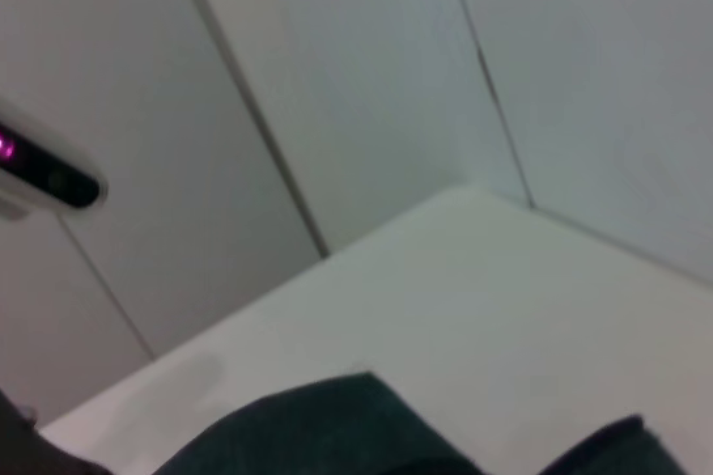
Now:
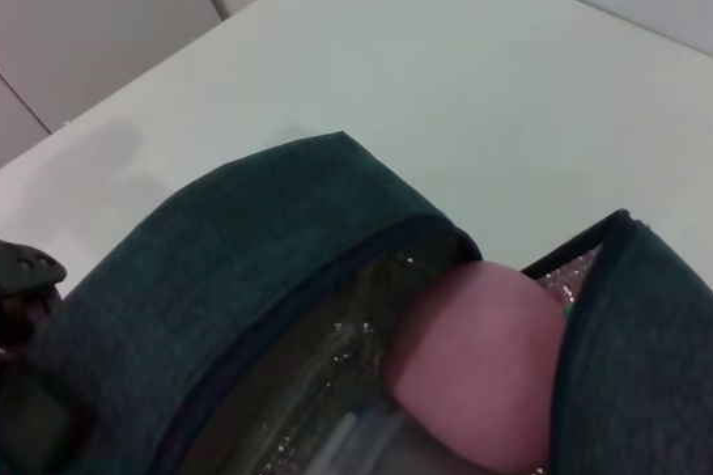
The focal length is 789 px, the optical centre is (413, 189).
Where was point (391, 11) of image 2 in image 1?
[465, 260]
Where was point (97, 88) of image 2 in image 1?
[201, 319]
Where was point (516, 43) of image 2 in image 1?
[577, 295]
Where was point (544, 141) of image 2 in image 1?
[599, 392]
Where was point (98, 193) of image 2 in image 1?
[182, 417]
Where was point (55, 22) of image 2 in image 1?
[174, 258]
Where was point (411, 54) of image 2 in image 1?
[479, 300]
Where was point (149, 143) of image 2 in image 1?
[234, 372]
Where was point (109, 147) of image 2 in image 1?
[198, 374]
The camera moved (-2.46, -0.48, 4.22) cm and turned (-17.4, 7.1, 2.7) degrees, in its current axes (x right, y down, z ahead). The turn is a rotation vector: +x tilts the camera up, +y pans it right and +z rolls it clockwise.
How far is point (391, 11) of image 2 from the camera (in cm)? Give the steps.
Same point in image 1: (465, 260)
Lens distortion: small
With the camera's turn undone = (465, 260) rotated by (17.4, -7.1, -2.7) degrees = (364, 17)
Shift in x = 364 - 391 = -27 px
Pixels from centre = 364 - 413 = -49 px
Depth = (focal length · move right - pixels from centre · move ahead) / shift = (789 · (-2.46) - (-49) · 4.22) / (-27) = (-1940.94 - (-206.78)) / (-27) = -1734.16 / (-27) = 64.2 cm
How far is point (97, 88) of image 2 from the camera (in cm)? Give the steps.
Same point in image 1: (201, 319)
Lens distortion: small
With the camera's turn undone = (201, 319) rotated by (17.4, -7.1, -2.7) degrees = (94, 90)
Shift in x = 94 - 97 = -3 px, too small to triangulate
Depth by eye ≈ 139.6 cm
